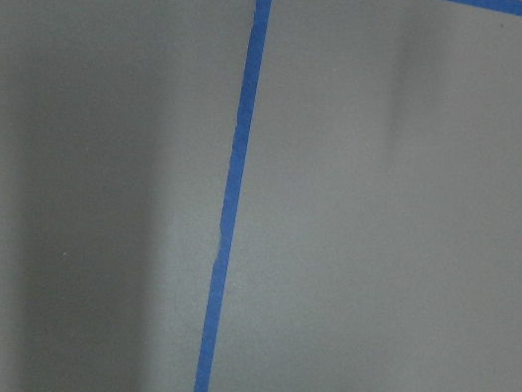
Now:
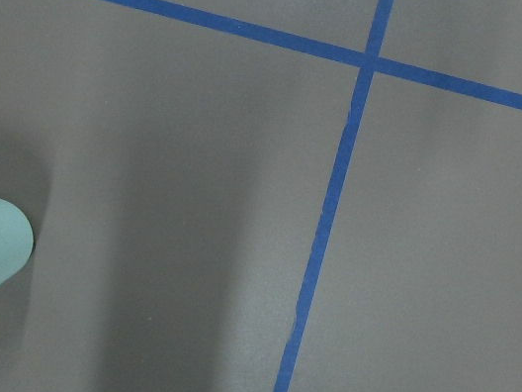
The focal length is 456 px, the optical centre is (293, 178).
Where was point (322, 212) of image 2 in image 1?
[237, 123]
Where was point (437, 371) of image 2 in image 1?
[369, 274]
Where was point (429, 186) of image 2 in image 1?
[346, 87]
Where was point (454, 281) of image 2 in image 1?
[378, 183]
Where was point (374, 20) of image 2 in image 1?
out of view
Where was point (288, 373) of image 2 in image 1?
[219, 293]
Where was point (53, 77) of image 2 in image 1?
out of view
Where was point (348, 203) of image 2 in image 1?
[263, 111]
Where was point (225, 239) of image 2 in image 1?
[136, 161]
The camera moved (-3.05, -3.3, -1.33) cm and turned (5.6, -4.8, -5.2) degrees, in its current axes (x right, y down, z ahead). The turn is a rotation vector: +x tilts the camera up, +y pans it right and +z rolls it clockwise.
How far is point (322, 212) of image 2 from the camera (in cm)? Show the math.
In image 1: (237, 123)
Lens distortion: small
Without the rotation = (237, 123) rotated by (-5.6, 4.8, 5.2) degrees = (279, 165)
Parallax in y = 165 - 212 = -47 px
Pixels from centre = 165 - 178 = -13 px
Depth = (focal length × move down - pixels from centre × move ahead) / parallax = (456 × (-3.3) - (-13) × (-1.33)) / (-47) = (-1504.8 - 17.29) / (-47) = -1522.09 / (-47) = 32.4 cm
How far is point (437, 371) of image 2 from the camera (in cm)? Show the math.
In image 1: (369, 274)
Lens distortion: small
Without the rotation = (369, 274) rotated by (-5.6, 4.8, 5.2) degrees = (400, 332)
Parallax in y = 332 - 371 = -39 px
Pixels from centre = 332 - 178 = 154 px
Depth = (focal length × move down - pixels from centre × move ahead) / parallax = (456 × (-3.3) - 154 × (-1.33)) / (-39) = (-1504.8 - (-204.82)) / (-39) = -1299.98 / (-39) = 33.3 cm
